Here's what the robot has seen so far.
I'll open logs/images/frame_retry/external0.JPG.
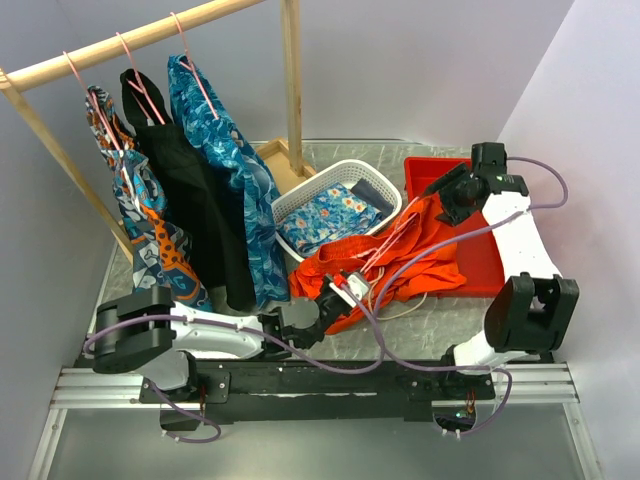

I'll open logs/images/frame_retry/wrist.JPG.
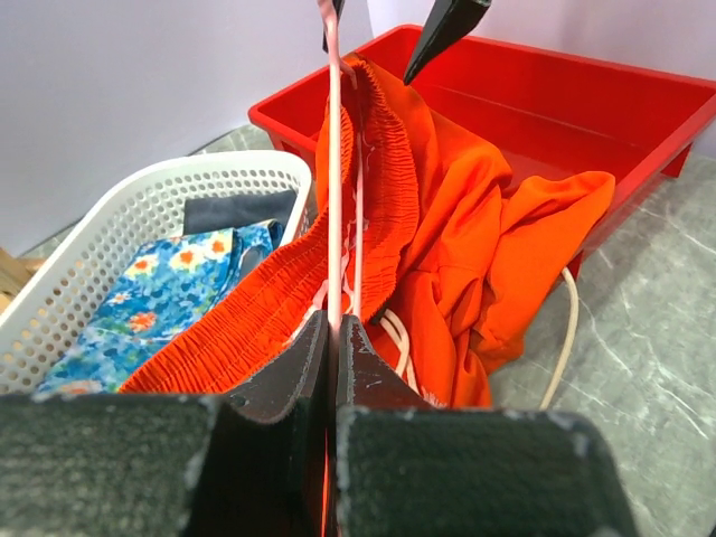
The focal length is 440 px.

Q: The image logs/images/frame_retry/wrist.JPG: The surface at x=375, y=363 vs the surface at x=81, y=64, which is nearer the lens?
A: surface at x=375, y=363
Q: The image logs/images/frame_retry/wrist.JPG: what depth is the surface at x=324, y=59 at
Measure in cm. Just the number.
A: 75.6
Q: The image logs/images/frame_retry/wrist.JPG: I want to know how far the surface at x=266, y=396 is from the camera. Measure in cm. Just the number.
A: 7.8
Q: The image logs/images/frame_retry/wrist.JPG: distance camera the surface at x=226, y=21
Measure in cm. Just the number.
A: 63.5
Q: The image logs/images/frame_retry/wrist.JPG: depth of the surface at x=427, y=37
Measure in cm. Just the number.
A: 29.8
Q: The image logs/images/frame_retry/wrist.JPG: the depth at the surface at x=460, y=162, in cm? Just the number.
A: 33.2
